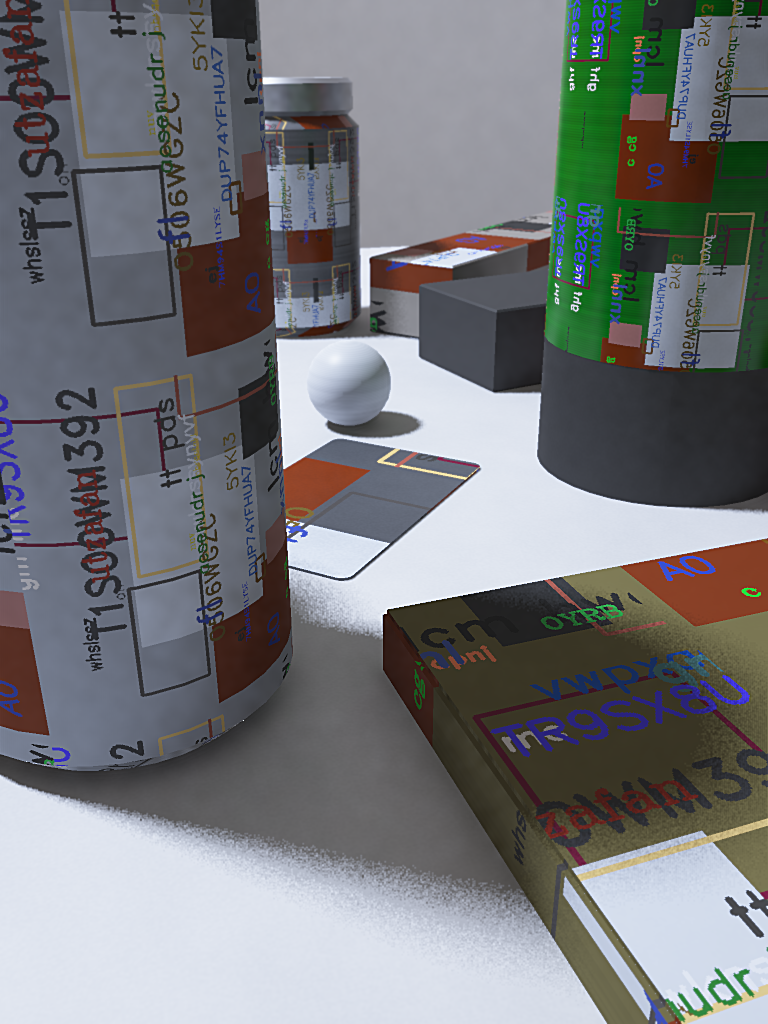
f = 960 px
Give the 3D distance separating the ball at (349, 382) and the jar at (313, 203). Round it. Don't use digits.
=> Six inches.
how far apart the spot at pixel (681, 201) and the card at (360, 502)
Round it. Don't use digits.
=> Five inches.
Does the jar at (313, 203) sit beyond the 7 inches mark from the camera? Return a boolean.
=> True
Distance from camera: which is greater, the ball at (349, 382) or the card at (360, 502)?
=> The ball.
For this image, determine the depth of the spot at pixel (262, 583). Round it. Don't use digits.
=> Seven inches.
